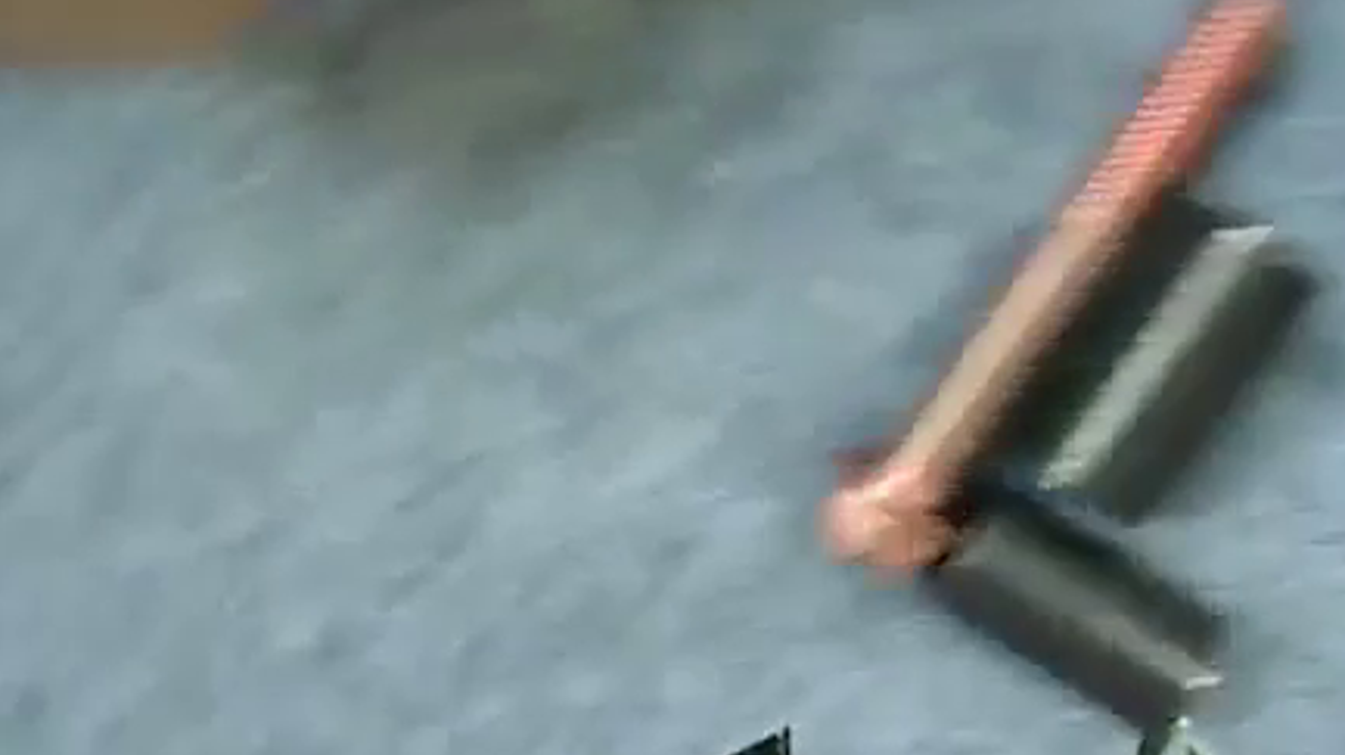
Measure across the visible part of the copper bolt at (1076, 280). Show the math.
Real size ~ 7.4 cm
Edges: (860, 561), (1285, 10)
Apparent size = sqrt((1285 - 860)**2 + (561 - 10)**2) = 696 px
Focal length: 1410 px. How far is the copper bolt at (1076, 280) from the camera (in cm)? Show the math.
Distance = focal length * real size / apparent size = 1410 * 7.4 / 696 = 15.0 cm
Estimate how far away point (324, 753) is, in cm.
18.2
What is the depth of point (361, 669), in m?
0.18
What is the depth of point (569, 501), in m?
0.17
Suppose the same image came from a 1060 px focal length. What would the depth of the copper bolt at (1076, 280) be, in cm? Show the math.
Distance = focal length * real size / apparent size = 1060 * 7.4 / 696 = 11.3 cm
